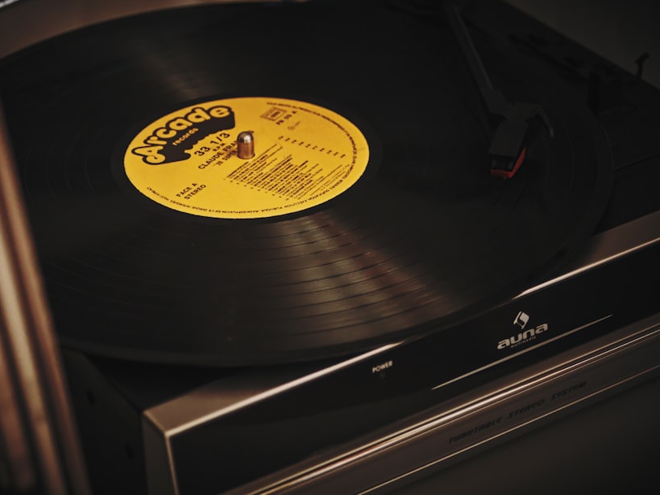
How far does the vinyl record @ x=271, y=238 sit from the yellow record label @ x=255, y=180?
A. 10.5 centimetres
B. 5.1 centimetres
B
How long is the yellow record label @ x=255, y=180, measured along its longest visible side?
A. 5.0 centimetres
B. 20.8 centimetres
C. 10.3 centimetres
C
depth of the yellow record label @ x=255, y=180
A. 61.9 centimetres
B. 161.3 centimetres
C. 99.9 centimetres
A
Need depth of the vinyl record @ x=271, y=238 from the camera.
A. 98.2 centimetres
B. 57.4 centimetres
B
